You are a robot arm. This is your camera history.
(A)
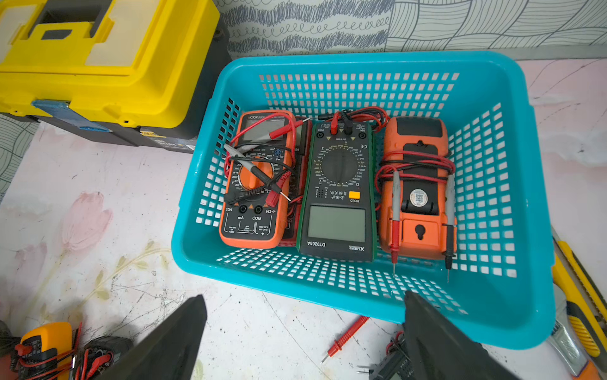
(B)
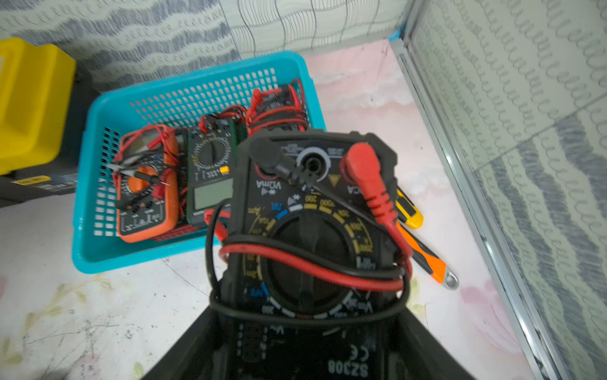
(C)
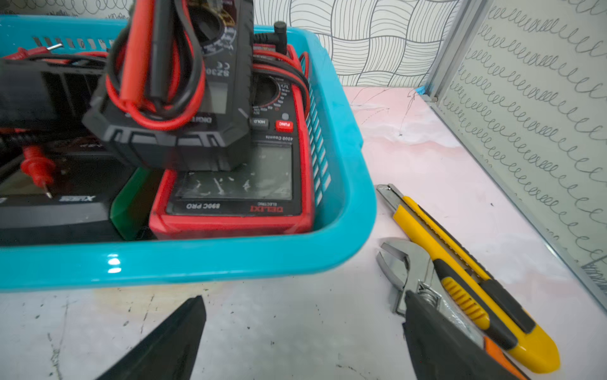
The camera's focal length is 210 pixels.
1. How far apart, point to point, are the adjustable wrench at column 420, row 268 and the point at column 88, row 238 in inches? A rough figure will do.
9 inches
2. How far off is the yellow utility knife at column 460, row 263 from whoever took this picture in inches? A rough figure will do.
Depth: 7 inches.
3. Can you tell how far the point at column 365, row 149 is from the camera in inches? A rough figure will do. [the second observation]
Estimated at 3 inches.
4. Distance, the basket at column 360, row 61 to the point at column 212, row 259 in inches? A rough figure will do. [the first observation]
Straight line: 11 inches.
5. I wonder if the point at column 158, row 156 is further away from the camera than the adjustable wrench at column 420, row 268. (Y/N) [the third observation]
N
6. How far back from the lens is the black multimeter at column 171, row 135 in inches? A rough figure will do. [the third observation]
Estimated at 4 inches.
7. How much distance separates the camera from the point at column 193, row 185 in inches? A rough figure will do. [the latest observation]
The depth is 4 inches.
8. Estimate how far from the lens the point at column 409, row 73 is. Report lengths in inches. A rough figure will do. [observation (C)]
Looks like 17 inches.
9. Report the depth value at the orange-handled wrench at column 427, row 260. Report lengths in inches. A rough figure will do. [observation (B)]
Its depth is about 13 inches.
